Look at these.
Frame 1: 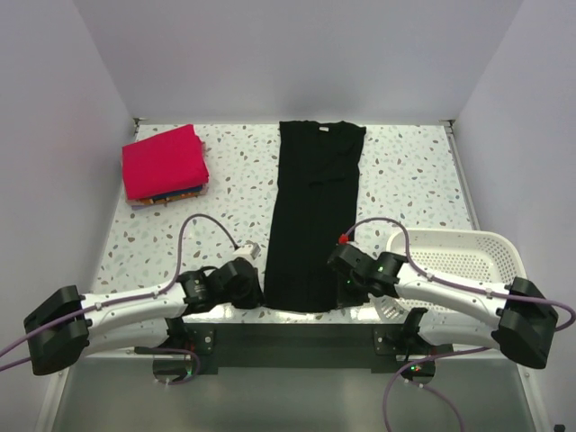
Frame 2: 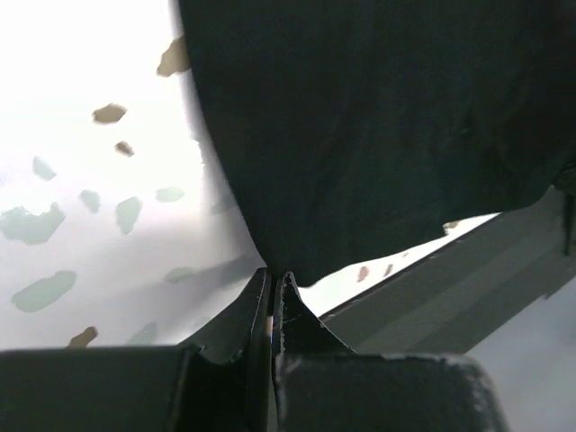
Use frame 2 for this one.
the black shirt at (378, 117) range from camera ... 170 millimeters
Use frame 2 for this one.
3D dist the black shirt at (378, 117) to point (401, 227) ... 67 millimeters
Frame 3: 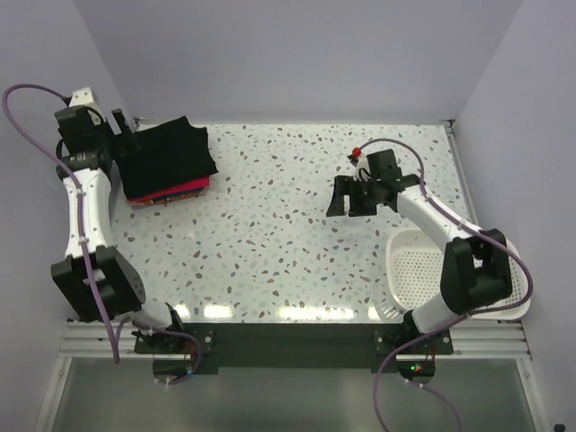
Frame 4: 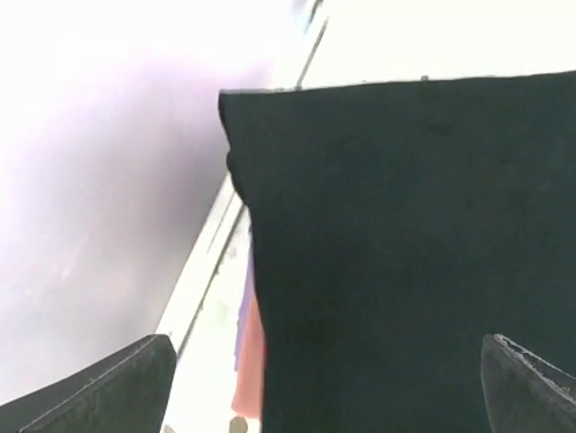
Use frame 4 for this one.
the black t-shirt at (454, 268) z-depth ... 295 millimeters
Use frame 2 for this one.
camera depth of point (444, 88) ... 184 millimeters
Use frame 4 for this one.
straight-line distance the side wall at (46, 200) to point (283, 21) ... 265 millimeters
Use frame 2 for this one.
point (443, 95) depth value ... 185 millimeters
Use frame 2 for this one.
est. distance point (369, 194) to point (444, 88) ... 69 millimeters
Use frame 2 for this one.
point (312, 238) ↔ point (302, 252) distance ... 8 millimeters
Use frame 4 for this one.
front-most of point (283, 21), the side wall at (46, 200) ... the side wall at (46, 200)
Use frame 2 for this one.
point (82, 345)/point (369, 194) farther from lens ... point (369, 194)
